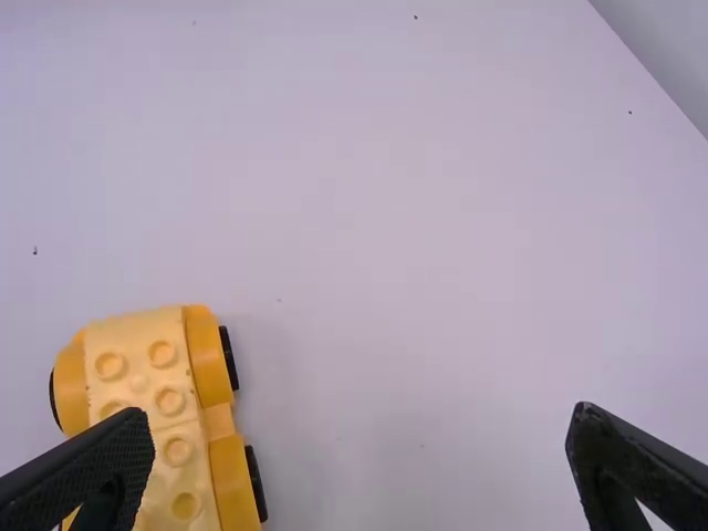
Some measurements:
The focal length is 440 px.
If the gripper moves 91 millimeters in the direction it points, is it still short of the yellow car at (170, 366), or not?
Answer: No
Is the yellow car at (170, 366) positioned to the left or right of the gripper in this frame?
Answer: left
